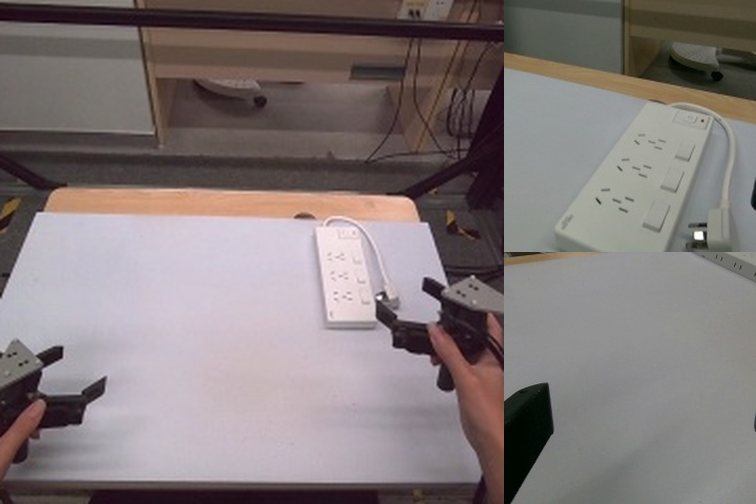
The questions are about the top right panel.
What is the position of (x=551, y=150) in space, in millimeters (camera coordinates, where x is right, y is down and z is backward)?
(-94, 29, -334)

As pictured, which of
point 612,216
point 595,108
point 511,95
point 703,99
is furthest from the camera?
point 703,99

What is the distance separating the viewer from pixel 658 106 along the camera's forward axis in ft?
1.216

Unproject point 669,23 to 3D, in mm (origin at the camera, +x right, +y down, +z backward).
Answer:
(186, -501, -1449)

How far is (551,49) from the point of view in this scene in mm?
1747

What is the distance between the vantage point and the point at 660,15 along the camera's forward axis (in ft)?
4.728

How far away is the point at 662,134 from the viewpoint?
32.4cm

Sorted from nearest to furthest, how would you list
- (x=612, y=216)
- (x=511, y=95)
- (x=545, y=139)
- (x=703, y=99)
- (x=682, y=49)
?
(x=612, y=216)
(x=545, y=139)
(x=511, y=95)
(x=703, y=99)
(x=682, y=49)

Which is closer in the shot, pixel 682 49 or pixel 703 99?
pixel 703 99

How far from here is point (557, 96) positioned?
1.439 feet

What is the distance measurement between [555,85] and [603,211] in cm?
28.4

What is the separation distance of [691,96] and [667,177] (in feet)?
0.800

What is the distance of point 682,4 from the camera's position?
138.4cm

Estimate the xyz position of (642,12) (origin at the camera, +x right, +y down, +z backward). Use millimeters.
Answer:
(59, -565, -1468)

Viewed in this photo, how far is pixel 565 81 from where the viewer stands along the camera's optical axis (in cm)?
47.6

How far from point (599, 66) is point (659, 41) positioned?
0.620 meters

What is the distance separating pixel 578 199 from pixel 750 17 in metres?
1.314

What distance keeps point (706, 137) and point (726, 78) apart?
1685 mm

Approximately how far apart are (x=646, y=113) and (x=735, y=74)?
5.710ft

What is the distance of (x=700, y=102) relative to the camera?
0.468m

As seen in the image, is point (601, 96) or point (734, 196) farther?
point (601, 96)

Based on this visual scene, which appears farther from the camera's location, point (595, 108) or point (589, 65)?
point (589, 65)

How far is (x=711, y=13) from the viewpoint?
1361 mm
